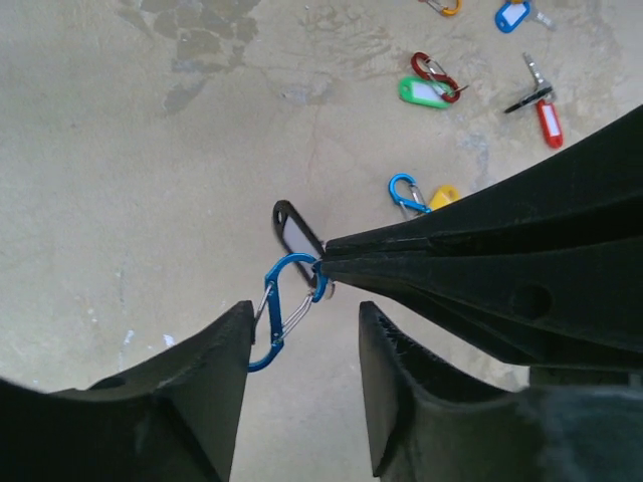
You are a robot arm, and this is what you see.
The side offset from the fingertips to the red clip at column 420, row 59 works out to 8.7 cm to the right.
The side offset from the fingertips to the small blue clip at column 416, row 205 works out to 7.7 cm to the right.
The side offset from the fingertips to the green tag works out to 8.1 cm to the right.
